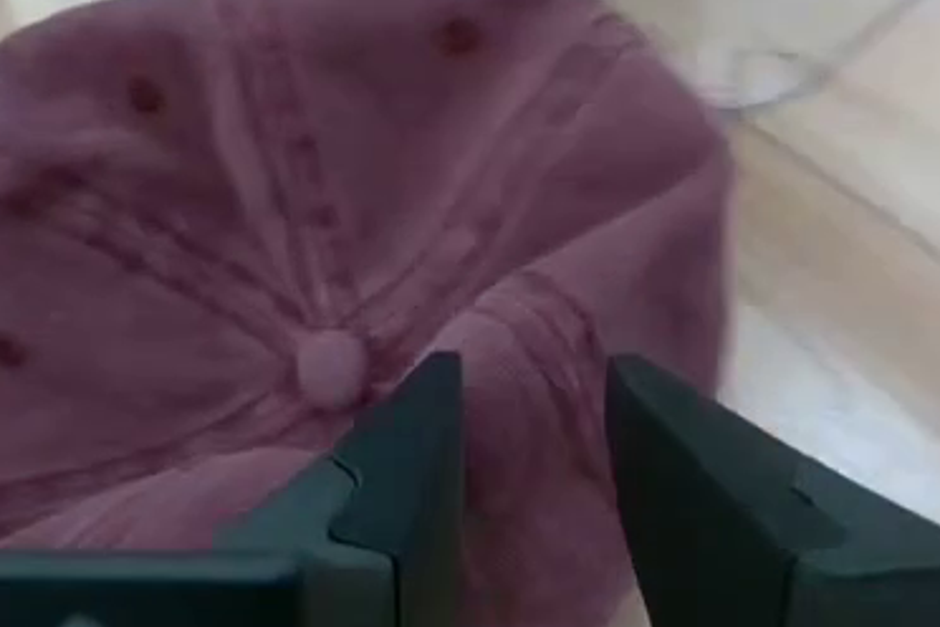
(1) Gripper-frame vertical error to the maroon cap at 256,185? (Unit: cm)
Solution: 0.5 cm up.
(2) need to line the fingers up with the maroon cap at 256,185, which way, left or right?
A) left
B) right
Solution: A
